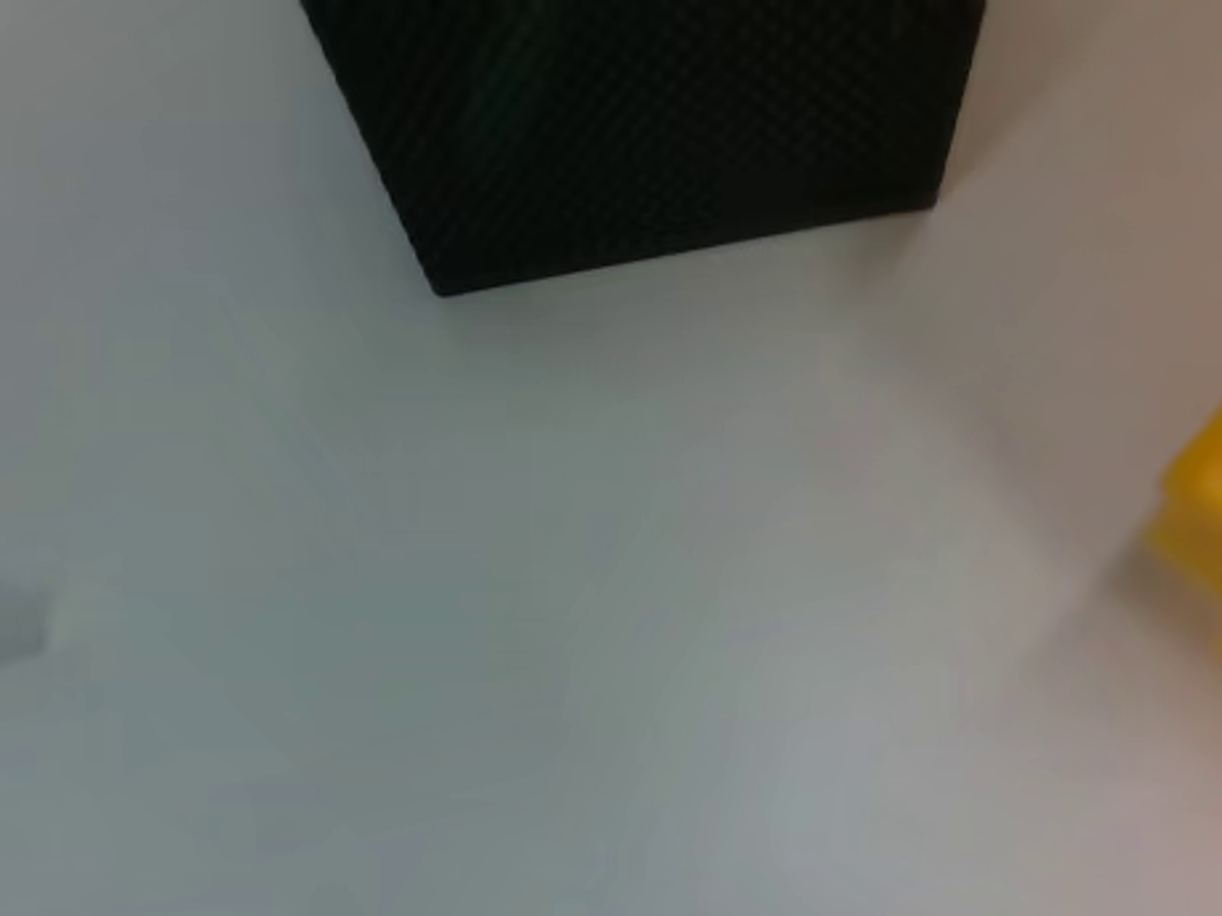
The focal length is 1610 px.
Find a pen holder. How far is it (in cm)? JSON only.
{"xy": [674, 121], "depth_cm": 19.6}
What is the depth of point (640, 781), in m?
0.218
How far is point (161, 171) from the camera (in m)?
0.252
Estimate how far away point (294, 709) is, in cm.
23.0
